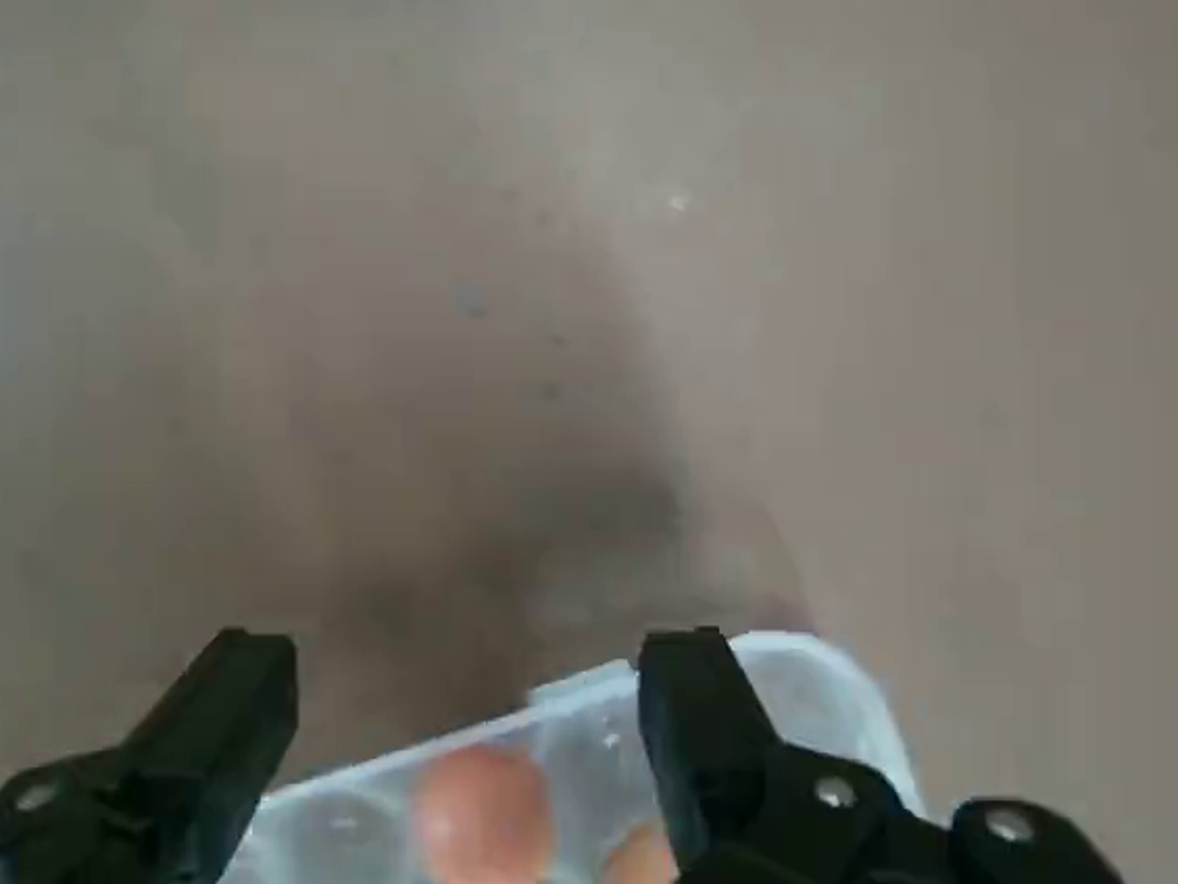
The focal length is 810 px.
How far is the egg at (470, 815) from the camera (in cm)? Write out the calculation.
True size ≈ 4.1 cm
Endpoints: (413, 815), (551, 815)
Size in pixels = 551 - 413 = 138 px
Distance = focal length × true size / size in pixels = 810 × 4.1 / 138 = 24.1 cm
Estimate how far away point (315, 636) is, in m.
0.277
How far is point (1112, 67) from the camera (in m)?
0.238
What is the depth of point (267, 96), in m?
0.255
